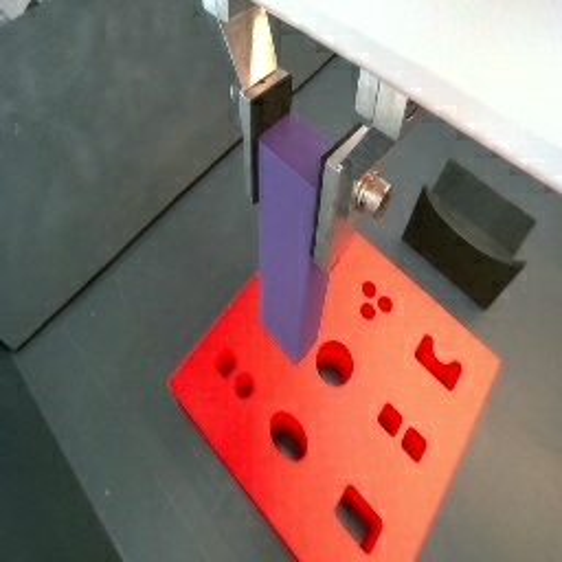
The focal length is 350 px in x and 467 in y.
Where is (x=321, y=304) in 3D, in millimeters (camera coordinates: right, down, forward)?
(26, 8, 187)

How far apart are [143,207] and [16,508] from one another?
270mm

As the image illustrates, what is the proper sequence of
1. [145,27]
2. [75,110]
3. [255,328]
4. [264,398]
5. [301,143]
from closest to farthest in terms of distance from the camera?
[301,143] < [264,398] < [255,328] < [75,110] < [145,27]

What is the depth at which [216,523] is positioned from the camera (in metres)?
0.317

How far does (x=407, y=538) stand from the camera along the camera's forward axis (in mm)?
272

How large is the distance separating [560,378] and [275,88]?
0.420m

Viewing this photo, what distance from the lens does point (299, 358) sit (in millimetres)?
211

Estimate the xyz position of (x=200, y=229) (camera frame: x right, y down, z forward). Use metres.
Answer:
(-0.095, -0.053, 0.447)

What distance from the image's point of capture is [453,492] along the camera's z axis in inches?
13.01

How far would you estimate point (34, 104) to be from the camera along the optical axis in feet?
1.194

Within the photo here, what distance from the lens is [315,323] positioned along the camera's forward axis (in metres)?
0.197

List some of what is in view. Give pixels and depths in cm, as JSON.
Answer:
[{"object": "red block", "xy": [332, 407], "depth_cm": 31.2}]

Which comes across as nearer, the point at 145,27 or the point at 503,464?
the point at 503,464

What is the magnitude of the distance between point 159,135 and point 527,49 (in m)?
0.436

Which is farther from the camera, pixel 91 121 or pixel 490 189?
pixel 490 189

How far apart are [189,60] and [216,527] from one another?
41.6 cm

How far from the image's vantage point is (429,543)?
0.314 meters

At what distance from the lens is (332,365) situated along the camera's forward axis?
1.213 feet
